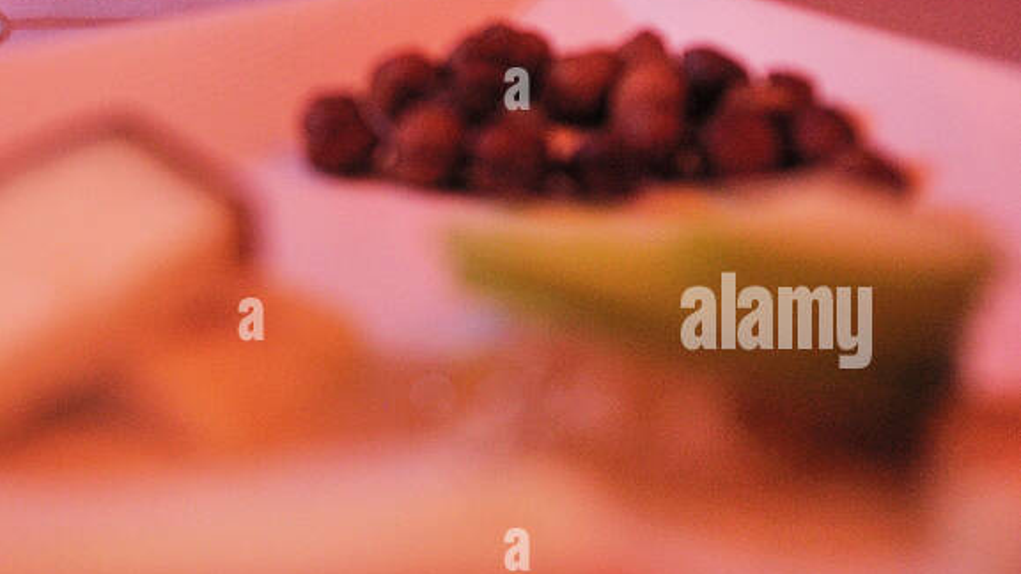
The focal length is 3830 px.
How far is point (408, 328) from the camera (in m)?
0.54
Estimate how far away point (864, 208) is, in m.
0.57
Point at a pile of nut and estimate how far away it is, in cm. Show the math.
Pixel: (580, 119)
Edges: (305, 114), (906, 172)
Span in the image = sqrt((906 - 305)^2 + (172 - 114)^2) = 604 px
True span ≈ 9.4 cm
Depth = focal length * true span / span in the image = 3830 * 9.4 / 604 = 59.6 cm
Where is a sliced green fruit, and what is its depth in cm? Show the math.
Pixel: (761, 294)
Edges: (451, 245), (963, 323)
Span in the image = sqrt((963 - 451)^2 + (323 - 245)^2) = 518 px
True span ≈ 7.4 cm
Depth = focal length * true span / span in the image = 3830 * 7.4 / 518 = 54.7 cm
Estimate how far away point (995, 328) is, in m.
0.54
